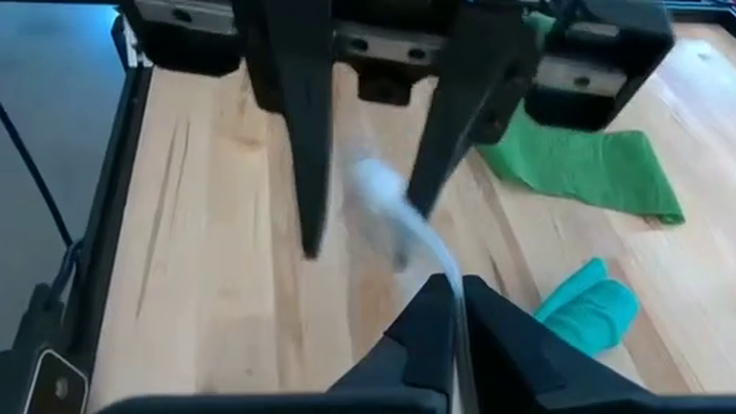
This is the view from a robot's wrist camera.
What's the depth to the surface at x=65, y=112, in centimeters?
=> 148.0 cm.
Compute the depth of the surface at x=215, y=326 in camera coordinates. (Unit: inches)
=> 11.4 in.
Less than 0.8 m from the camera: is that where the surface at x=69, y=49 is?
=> No.
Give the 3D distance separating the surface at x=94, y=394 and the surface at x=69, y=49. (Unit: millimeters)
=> 1769 mm.
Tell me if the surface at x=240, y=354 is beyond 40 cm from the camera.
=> No.
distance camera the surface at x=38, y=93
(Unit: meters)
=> 1.529 m.
